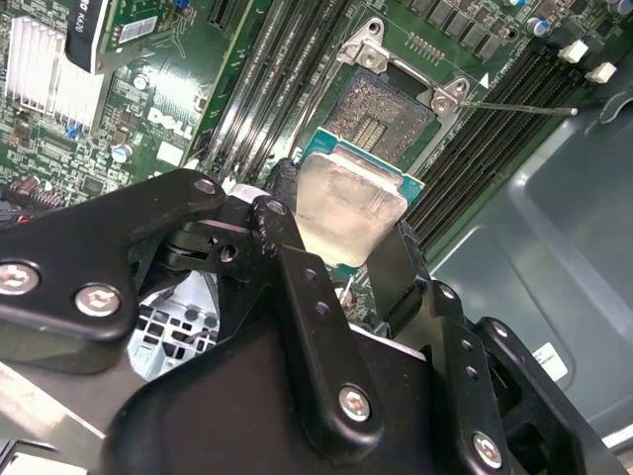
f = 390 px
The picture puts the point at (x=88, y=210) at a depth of 7.5 cm.
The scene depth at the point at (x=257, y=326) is 7.7 cm.
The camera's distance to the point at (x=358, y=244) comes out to 15.5 cm.
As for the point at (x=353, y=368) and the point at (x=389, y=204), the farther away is the point at (x=389, y=204).
